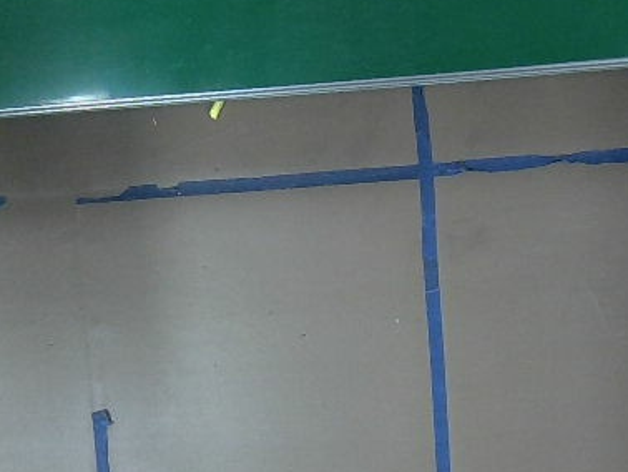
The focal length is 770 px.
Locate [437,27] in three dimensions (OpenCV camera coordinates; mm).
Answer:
(74, -125, 469)

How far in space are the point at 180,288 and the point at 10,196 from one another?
14.0 centimetres

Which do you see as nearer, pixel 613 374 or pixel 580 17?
pixel 580 17

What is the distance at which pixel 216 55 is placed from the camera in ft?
1.576

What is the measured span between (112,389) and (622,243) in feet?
1.243

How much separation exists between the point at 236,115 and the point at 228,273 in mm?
112

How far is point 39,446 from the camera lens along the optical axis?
56.4cm

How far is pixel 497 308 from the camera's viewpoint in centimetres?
53.7

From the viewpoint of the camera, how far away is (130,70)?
19.09 inches

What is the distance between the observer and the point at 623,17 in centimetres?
46.0

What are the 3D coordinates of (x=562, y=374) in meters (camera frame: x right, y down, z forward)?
(0.176, 0.098, 0.533)

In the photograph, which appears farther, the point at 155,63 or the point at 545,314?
the point at 545,314

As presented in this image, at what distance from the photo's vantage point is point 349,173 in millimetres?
547

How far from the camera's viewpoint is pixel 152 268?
0.558 meters

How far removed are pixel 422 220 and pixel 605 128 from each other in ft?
0.461

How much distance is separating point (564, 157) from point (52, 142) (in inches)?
14.30

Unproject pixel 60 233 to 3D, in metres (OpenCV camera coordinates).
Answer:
(-0.183, -0.001, 0.564)

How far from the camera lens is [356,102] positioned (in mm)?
548

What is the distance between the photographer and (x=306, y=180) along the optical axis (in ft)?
1.802

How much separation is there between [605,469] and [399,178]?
25.3 centimetres

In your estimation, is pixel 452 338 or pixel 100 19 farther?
pixel 452 338
